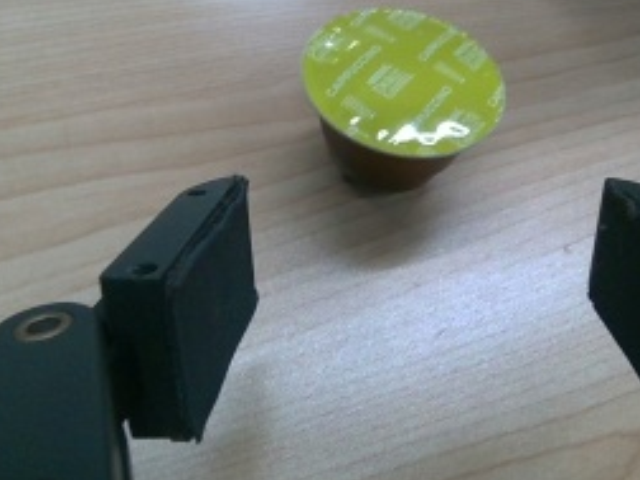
In the actual world, pixel 440,209 is how far from the capsule located at 405,90?
About 4.2 centimeters

How far is it from pixel 483,1 over to pixel 506,128?
About 6.8 centimeters

camera to pixel 293,21 longer than camera to the capsule located at 405,90?
Yes

Tell me if pixel 483,1 is beyond 9 centimeters from the camera.
Yes

For this image, determine the depth of pixel 506,128.
About 18.1 centimeters

